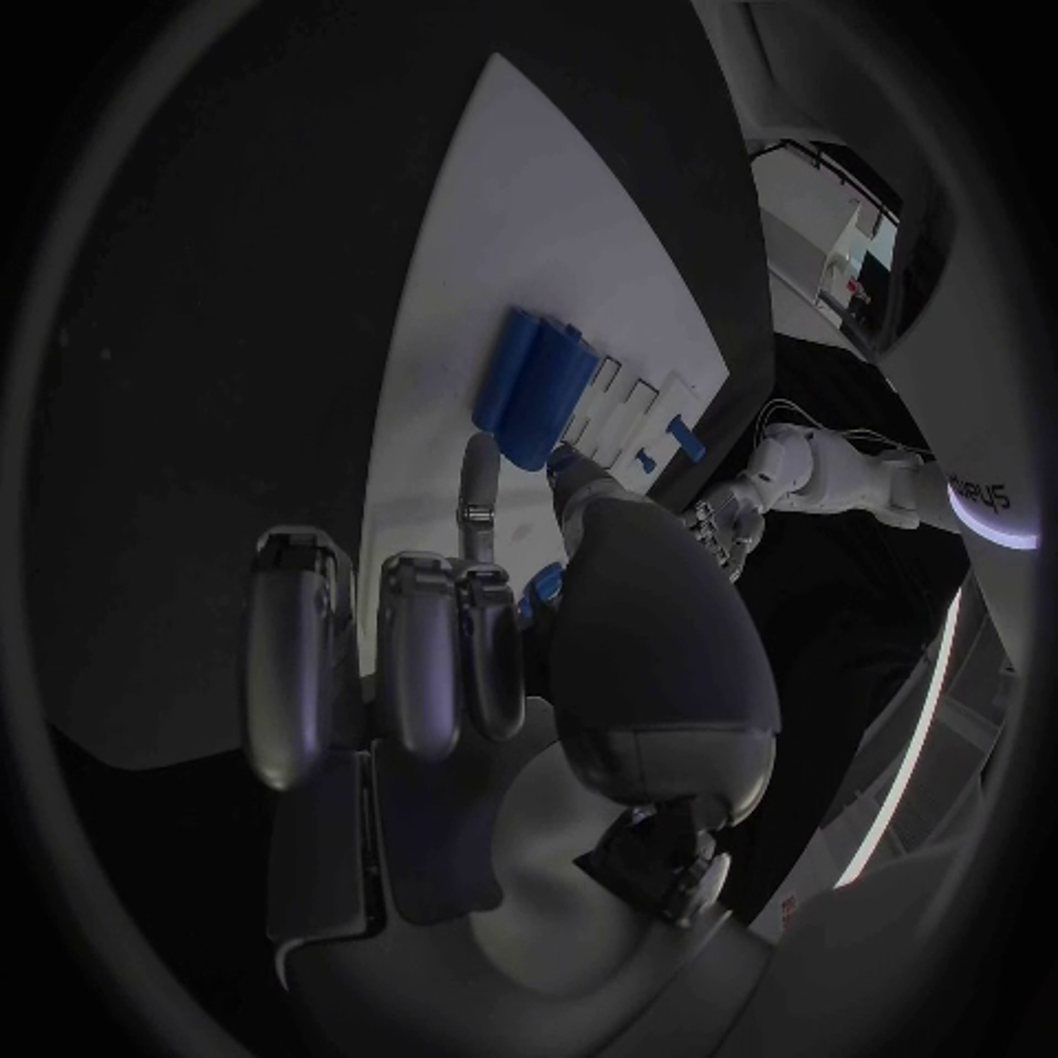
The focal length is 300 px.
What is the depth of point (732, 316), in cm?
21.9
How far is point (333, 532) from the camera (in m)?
0.140
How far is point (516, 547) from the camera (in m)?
0.262
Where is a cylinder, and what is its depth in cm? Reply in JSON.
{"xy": [530, 391], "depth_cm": 12.7}
